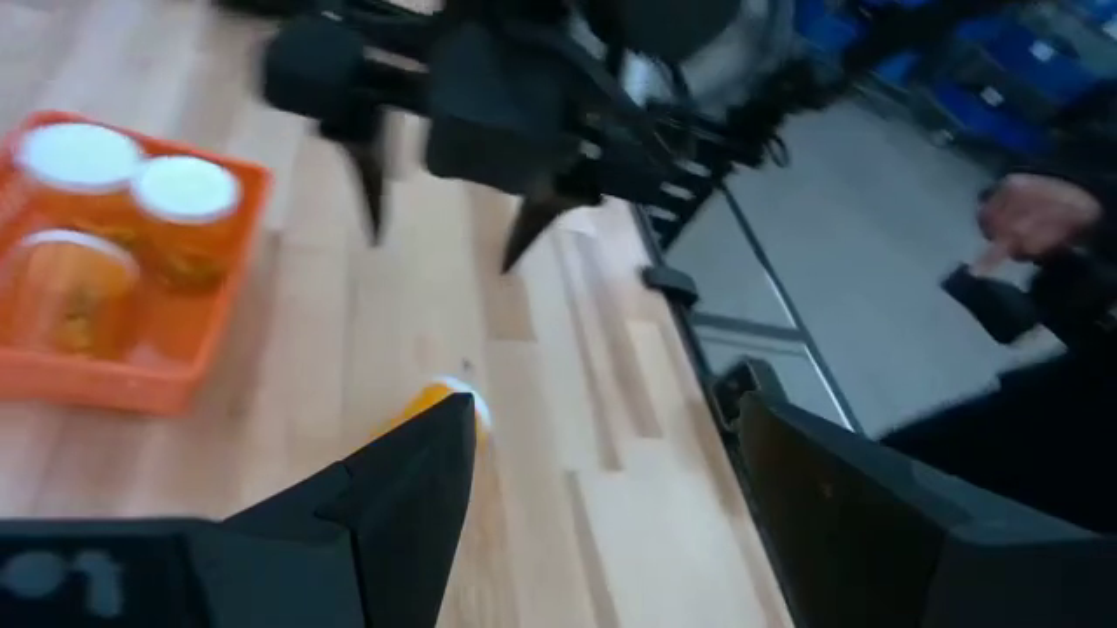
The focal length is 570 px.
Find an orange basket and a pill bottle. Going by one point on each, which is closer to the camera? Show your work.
Orange basket: pixel (145, 382), depth ≈ 23.8 cm
Pill bottle: pixel (79, 159), depth ≈ 26.8 cm
Compare the depths: 23.8 < 26.8
Closer to the camera: orange basket
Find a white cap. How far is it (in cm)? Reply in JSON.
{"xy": [184, 189], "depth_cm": 28.5}
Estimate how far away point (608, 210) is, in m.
0.58
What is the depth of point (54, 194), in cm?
26.0
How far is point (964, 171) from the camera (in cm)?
513.4
